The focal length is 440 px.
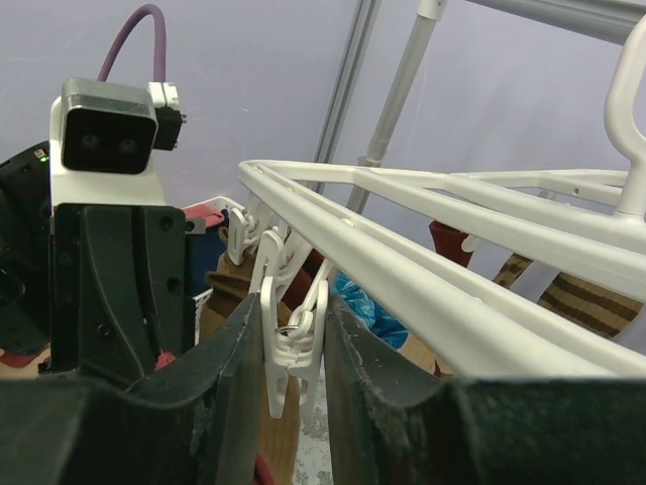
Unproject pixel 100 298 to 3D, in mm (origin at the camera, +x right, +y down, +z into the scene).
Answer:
(-103, 26, 194)

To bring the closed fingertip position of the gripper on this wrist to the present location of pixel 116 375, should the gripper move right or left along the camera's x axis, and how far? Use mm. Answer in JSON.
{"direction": "left", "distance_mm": 84}

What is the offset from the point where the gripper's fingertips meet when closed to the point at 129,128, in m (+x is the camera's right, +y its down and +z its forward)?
(-0.088, -0.078, 0.067)

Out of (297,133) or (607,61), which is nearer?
(607,61)

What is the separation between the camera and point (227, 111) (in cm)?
82.0

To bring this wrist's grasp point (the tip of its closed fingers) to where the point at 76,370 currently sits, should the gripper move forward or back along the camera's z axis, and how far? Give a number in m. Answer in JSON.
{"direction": "forward", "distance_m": 0.057}

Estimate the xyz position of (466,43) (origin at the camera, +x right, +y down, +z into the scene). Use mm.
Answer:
(210, -292, 656)

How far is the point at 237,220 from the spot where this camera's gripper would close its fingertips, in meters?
0.146

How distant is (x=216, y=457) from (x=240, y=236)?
0.221 metres

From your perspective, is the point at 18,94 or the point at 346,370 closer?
the point at 346,370

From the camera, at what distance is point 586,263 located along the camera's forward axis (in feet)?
0.544

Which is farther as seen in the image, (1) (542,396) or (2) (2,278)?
(2) (2,278)

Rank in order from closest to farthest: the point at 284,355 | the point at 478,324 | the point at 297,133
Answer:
the point at 478,324
the point at 284,355
the point at 297,133

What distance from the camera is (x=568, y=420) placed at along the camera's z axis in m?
0.033

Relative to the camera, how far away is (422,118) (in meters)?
0.729

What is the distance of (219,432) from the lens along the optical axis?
0.066 metres

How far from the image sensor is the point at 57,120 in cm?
21.5

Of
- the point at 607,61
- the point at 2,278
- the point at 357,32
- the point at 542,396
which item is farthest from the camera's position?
the point at 357,32

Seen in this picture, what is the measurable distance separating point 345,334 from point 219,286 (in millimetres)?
173

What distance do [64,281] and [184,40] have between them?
627mm

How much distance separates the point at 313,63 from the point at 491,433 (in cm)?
88.7

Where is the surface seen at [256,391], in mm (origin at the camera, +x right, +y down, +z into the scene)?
(-18, 40, 115)

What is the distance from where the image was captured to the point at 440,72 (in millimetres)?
694

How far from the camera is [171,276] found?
0.703 ft

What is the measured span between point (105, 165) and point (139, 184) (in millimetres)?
20

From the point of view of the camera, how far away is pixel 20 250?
270 millimetres

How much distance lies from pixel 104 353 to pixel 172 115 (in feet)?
0.433
